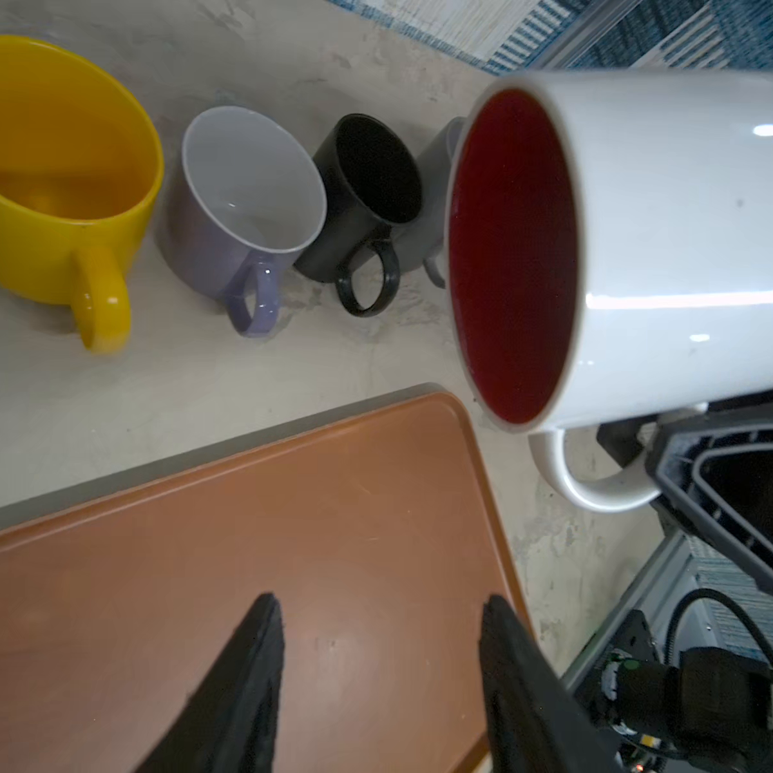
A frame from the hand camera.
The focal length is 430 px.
toward the yellow mug at pixel (44, 138), the camera-relative depth direction for the black mug at pixel (371, 178): closer
The side of the image the yellow mug at pixel (44, 138) must move toward to reach the black mug at pixel (371, 178) is the right.
